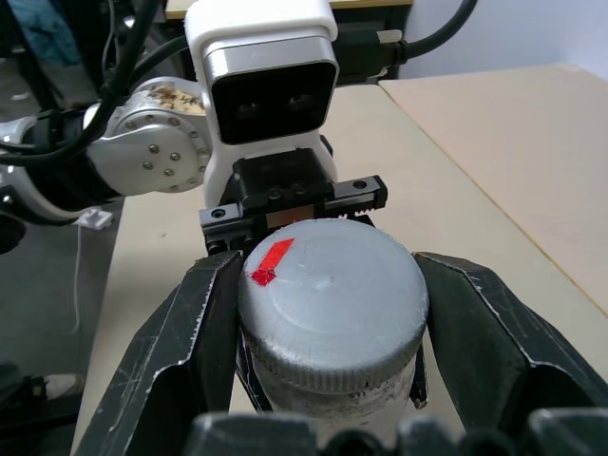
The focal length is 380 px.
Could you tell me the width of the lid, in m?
About 0.044 m.
